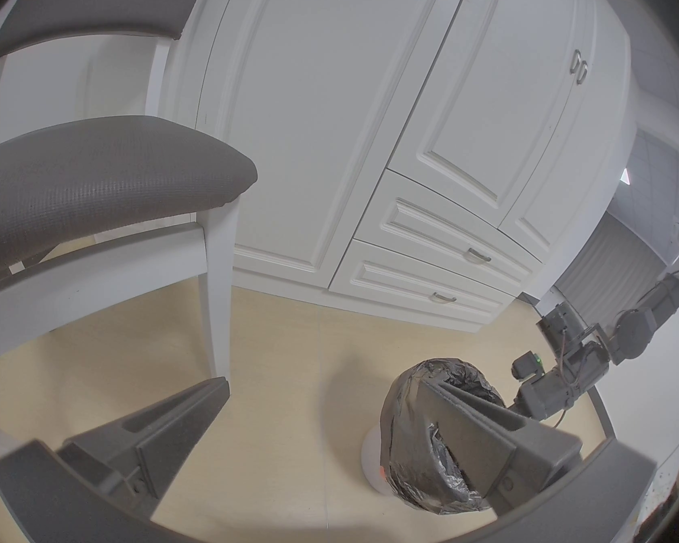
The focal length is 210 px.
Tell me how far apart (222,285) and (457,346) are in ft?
2.952

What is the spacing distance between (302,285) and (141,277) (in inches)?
19.90

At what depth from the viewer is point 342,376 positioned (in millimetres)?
500

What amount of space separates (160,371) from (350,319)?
0.544 metres

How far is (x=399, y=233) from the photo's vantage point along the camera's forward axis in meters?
0.522

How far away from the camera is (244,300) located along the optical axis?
1.854 ft

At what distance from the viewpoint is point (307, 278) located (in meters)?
0.583

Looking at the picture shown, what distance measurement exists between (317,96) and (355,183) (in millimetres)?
191

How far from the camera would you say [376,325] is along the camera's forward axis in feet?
2.290

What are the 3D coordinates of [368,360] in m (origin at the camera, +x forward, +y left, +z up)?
(0.574, -0.087, -0.255)

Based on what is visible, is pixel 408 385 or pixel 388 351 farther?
pixel 388 351

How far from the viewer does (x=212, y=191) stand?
97mm

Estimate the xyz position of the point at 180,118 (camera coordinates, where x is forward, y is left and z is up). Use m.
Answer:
(0.291, 0.312, 0.314)

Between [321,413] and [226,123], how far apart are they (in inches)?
25.17

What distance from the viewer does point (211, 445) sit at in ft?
0.874

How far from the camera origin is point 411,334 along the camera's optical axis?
728 mm

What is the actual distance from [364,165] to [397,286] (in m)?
0.370

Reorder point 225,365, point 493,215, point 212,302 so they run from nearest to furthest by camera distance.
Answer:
1. point 212,302
2. point 225,365
3. point 493,215

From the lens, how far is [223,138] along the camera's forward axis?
1.109 feet

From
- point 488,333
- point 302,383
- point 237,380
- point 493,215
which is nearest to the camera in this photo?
point 237,380

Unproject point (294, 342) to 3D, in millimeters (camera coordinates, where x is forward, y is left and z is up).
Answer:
(528, 117, -188)

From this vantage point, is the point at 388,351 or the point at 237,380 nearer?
the point at 237,380

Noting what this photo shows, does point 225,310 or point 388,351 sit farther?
point 388,351
